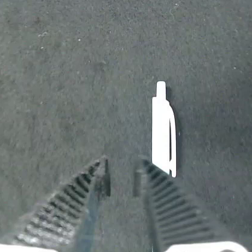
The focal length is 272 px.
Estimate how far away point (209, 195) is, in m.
0.177
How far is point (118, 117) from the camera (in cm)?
18.3
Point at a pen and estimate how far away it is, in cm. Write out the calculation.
Position in the image: (163, 129)
Endpoints: (152, 128), (175, 128)
Size in the image = 175 - 152 = 23 px
Actual size ~ 1.5 cm
Depth = focal length * actual size / size in the image = 272 * 1.5 / 23 = 17.7 cm
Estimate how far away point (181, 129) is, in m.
0.179
